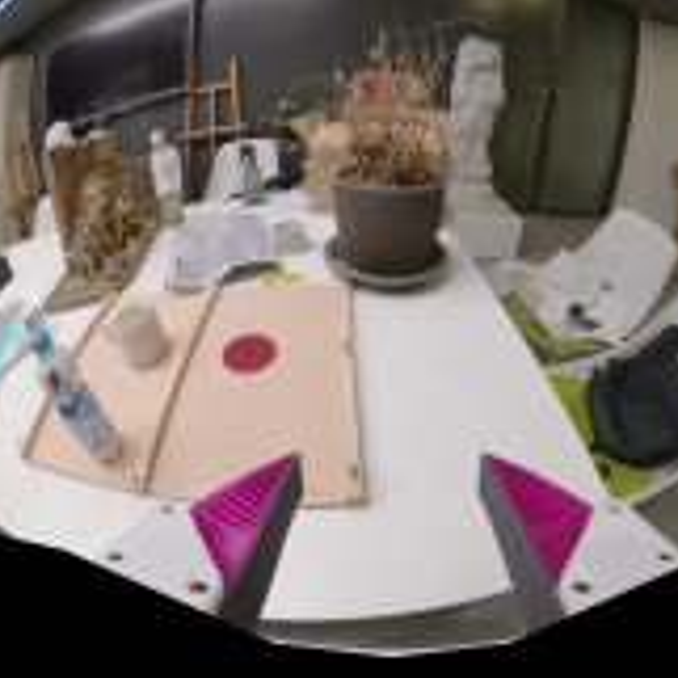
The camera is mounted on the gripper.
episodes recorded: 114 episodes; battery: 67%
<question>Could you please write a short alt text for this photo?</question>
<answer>A gripper reaches over a white table in a studio with easels, sculptures and a potted plant.</answer>
<question>Which is farther out, the point at (477, 250) or the black bag at (667, 393)?</question>
<answer>The point at (477, 250)</answer>
<question>depth check: the large potted dry plant at (389, 200) beyond the white table at (427, 381)?</question>
<answer>Yes</answer>
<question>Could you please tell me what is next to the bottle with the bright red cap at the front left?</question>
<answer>Its cap is blue; a mug is nearby.</answer>
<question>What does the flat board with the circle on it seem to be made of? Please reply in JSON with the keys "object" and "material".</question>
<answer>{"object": "flat board", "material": "wood"}</answer>
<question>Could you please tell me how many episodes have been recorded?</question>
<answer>So far, 114 episodes have been recorded.</answer>
